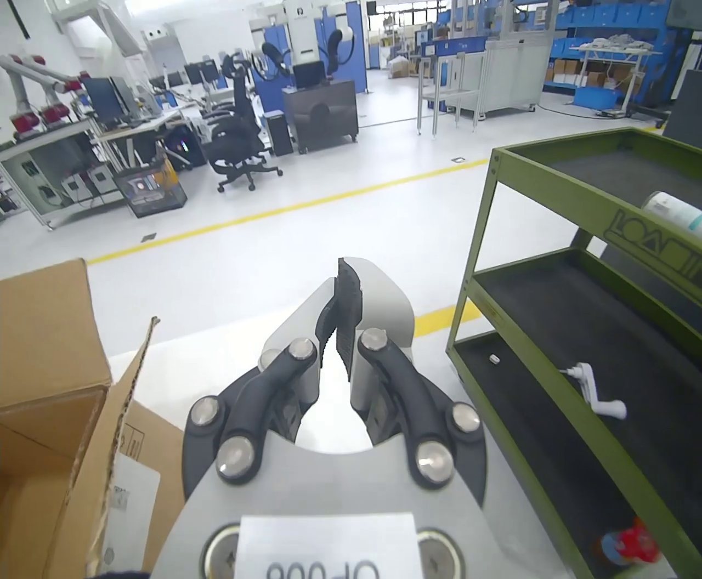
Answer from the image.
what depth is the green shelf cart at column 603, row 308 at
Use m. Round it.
0.59 metres

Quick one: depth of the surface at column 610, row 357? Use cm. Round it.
50 centimetres

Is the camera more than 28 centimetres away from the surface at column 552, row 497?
yes

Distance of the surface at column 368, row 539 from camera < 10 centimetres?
yes

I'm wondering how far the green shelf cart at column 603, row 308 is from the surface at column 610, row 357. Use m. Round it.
0.14 metres

